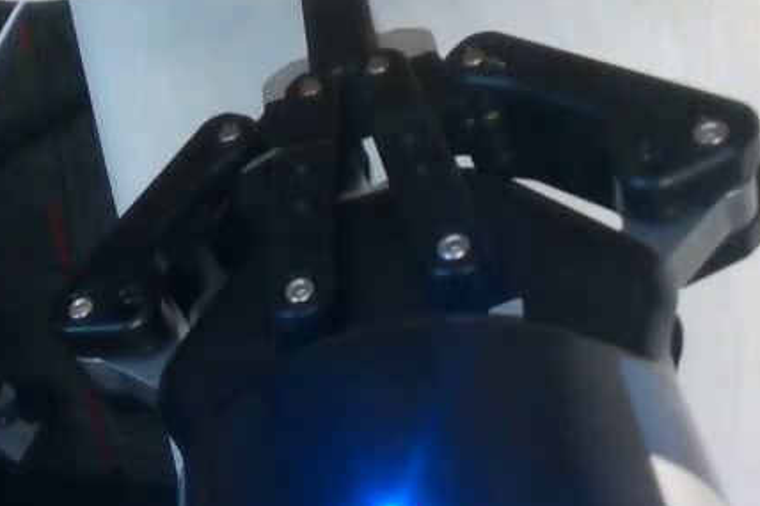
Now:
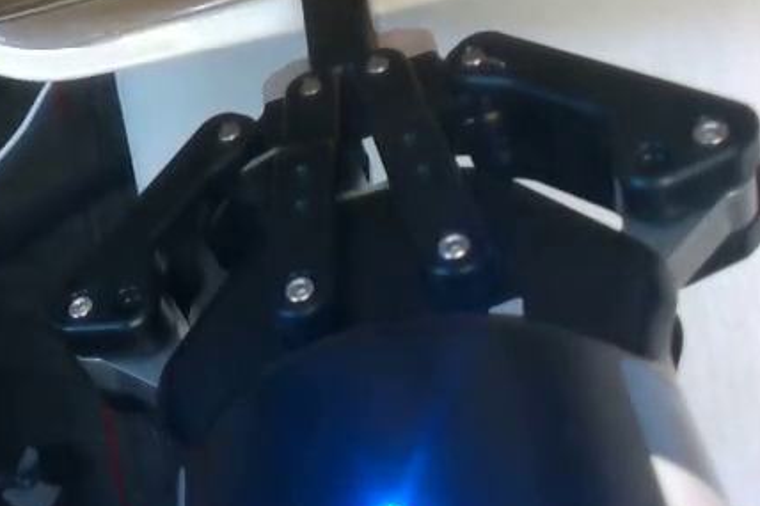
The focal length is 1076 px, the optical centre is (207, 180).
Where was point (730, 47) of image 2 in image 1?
out of view
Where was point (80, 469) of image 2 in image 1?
[55, 405]
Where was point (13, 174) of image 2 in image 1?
out of view
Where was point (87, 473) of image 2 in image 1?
[63, 408]
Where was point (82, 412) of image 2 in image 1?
[56, 349]
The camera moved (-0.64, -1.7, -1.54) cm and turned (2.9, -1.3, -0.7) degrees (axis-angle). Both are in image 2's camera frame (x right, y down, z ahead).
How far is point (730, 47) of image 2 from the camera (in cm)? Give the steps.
Match in image 1: out of view, so can't triangulate
Depth by eye ≈ 37.1 cm
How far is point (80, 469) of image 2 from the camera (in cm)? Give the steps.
Match in image 1: (55, 405)
Lens distortion: small
Without the rotation = (55, 405) rotated by (-2.9, 1.3, 0.7) degrees = (75, 460)
Shift in y = 460 − 469 = -9 px, too small to triangulate
Depth by eye ≈ 163.7 cm
